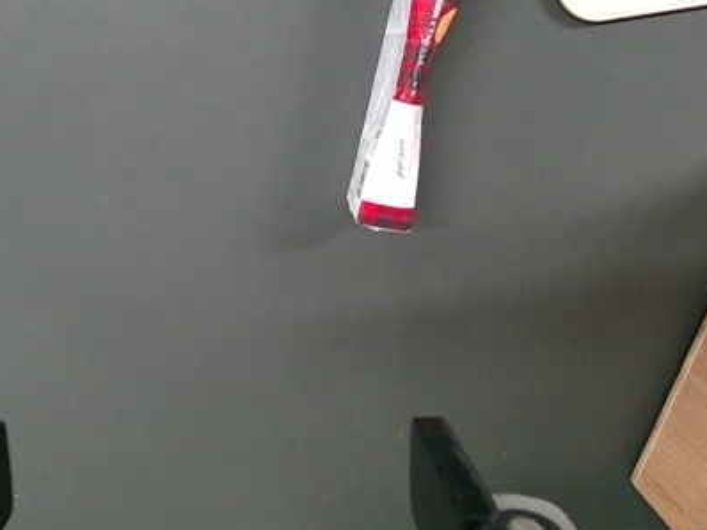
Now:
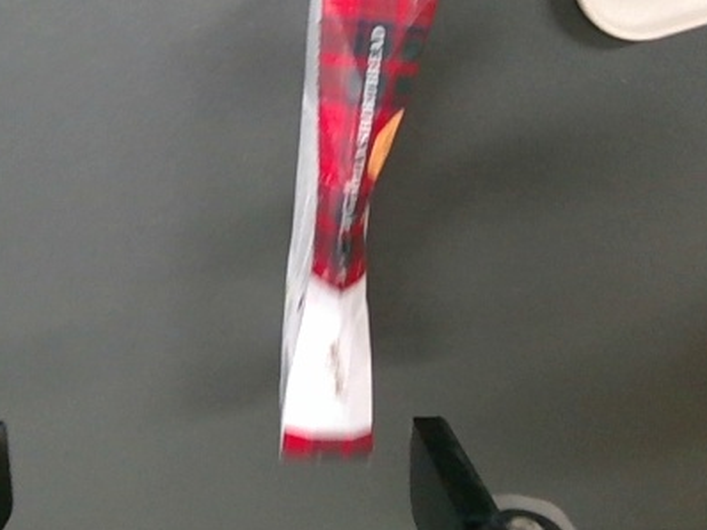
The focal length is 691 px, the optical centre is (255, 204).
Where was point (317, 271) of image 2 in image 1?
[397, 95]
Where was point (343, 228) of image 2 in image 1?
[418, 65]
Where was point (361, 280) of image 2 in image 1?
[421, 107]
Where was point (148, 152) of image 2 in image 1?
[284, 52]
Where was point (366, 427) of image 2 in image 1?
[411, 205]
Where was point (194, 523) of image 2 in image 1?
[260, 336]
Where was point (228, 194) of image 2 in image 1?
[329, 88]
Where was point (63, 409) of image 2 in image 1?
[188, 230]
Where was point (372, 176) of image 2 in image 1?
[436, 41]
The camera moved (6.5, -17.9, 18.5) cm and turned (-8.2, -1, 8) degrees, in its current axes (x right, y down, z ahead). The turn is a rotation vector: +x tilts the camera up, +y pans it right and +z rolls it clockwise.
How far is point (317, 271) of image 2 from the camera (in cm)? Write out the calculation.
Match in image 1: (397, 95)
Lens distortion: small
Corrected for the turn = (397, 95) rotated by (8.2, 1, -8) degrees = (391, -30)
Parallax in y = -30 - 271 = -301 px
Pixels from centre = -30 - 204 = -234 px
Depth = (focal length * move down - pixels from centre * move ahead) / parallax = (691 * (-17.9) - (-234) * 18.5) / (-301) = (-12368.9 - (-4329)) / (-301) = -8039.9 / (-301) = 26.7 cm
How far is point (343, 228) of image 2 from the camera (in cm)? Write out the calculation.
Match in image 1: (418, 65)
Lens distortion: small
Corrected for the turn = (418, 65) rotated by (8.2, 1, -8) degrees = (409, -66)
Parallax in y = -66 - 228 = -294 px
Pixels from centre = -66 - 204 = -270 px
Depth = (focal length * move down - pixels from centre * move ahead) / parallax = (691 * (-17.9) - (-270) * 18.5) / (-294) = (-12368.9 - (-4995)) / (-294) = -7373.9 / (-294) = 25.1 cm
